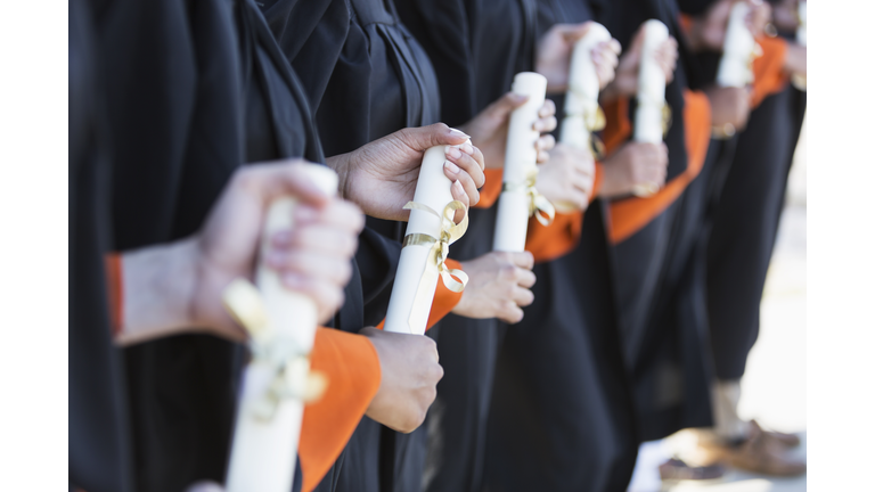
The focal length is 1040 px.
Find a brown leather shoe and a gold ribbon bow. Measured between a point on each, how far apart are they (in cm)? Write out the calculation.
Brown leather shoe: pixel (757, 454), depth ~ 212.5 cm
Gold ribbon bow: pixel (271, 353), depth ~ 92.4 cm
Difference across the image ~ 86.5 cm
Depth difference = 212.5 - 92.4 = 120.1 cm
Straight-line distance = sqrt(difference across the image**2 + depth difference**2) = sqrt(86.5**2 + 120.1**2) = 148.0 cm
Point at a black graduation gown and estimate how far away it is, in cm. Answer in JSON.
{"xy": [750, 227], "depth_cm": 215.0}
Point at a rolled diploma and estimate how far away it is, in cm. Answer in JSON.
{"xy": [419, 253], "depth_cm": 110.6}
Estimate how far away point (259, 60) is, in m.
1.069
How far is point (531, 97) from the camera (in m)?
1.280
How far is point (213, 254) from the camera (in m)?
0.932
